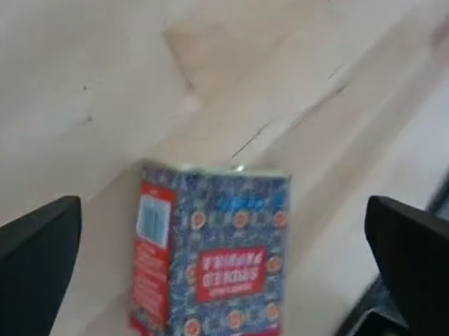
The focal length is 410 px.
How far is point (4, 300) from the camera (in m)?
0.071
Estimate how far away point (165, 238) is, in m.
0.166
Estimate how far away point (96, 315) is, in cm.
19.3
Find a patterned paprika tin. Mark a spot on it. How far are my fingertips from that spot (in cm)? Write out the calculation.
Where the fingertips would meet: pixel (228, 212), depth ≈ 11.0 cm
Patterned paprika tin: pixel (207, 290), depth ≈ 17.2 cm
Ahead = object depth - fingertip depth = 17.2 - 11.0 = 6.2 cm
Right of the fingertips ≈ -0.3 cm
Down from the fingertips ≈ 4.4 cm
Distance = sqrt(ahead^2 + right^2 + down^2) = sqrt(6.2^2 + (-0.3)^2 + 4.4^2) = 7.6 cm
